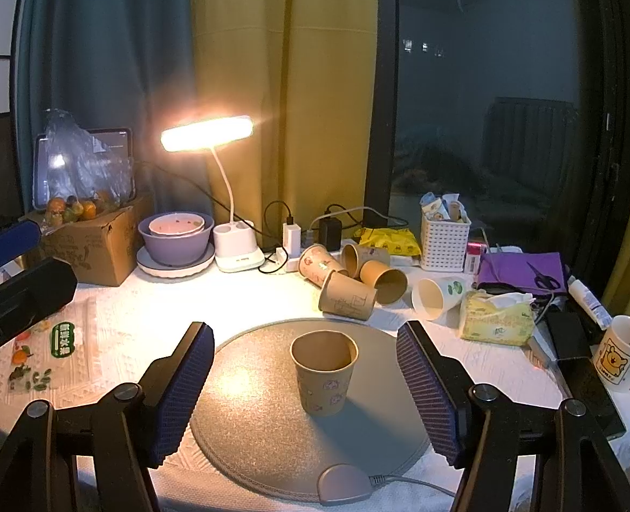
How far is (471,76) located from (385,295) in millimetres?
616

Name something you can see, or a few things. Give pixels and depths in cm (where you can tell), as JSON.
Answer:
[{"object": "round grey mat", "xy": [256, 435], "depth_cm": 32.9}, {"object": "brown paper cup", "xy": [324, 373], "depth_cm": 31.8}, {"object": "white basket", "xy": [445, 238], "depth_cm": 66.7}, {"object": "mug", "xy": [628, 360]}]

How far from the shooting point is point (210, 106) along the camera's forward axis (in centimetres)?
58.6

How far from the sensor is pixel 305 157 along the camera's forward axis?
676mm

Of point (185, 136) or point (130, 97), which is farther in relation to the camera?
point (130, 97)

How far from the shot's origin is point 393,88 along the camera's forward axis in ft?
2.22

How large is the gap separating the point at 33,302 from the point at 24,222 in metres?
0.10

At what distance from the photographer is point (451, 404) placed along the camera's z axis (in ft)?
0.25

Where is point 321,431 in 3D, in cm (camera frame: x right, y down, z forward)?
(0.9, 19.9, 33.9)

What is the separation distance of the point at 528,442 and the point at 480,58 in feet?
3.06

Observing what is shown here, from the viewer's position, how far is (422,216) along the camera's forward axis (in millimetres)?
703

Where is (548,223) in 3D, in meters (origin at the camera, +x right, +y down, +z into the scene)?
(0.830, -0.104, 0.962)

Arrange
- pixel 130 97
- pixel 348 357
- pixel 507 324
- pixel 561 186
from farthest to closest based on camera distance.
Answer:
pixel 561 186, pixel 130 97, pixel 507 324, pixel 348 357

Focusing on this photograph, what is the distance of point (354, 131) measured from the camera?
2.140ft

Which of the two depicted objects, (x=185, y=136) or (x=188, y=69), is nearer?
(x=185, y=136)

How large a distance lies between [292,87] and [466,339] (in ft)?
1.85

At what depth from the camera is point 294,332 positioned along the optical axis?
512mm

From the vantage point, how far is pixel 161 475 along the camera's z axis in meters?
0.26
